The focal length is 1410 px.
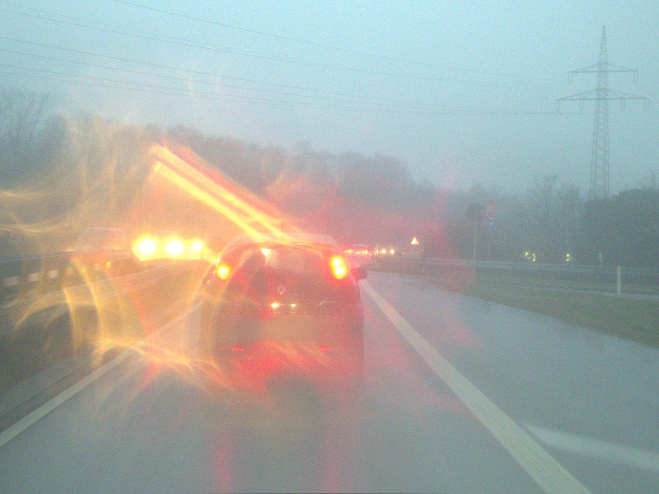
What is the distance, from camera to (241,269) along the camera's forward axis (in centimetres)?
1290

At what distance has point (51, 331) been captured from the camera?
58.2ft

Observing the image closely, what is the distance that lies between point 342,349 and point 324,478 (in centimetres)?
117

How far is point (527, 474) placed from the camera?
888 centimetres

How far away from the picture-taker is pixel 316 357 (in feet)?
42.3

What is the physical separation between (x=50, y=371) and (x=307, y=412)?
2.70 meters

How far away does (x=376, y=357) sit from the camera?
12823 millimetres

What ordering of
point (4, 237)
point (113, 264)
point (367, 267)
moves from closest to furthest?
point (367, 267) → point (113, 264) → point (4, 237)

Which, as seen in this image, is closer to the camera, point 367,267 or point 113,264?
point 367,267

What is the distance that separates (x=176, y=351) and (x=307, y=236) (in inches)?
62.7

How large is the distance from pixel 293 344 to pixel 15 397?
252 cm

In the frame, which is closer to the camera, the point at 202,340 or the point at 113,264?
the point at 202,340

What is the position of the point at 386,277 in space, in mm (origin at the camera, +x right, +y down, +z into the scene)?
(523, 276, 12889)

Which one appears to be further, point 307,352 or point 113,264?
point 113,264

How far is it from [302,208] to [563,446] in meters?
4.04

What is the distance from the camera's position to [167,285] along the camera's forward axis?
12945mm

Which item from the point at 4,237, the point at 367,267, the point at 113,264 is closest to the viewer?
the point at 367,267

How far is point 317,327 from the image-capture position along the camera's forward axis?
42.5ft

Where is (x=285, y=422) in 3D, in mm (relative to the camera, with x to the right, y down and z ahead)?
(-400, 1587, 12843)

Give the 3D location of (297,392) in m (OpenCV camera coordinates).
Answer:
(-0.29, 1.32, 12.87)

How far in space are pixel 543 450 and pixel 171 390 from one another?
4050mm

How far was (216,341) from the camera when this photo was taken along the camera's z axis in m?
12.9

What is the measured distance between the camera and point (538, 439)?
33.5 feet
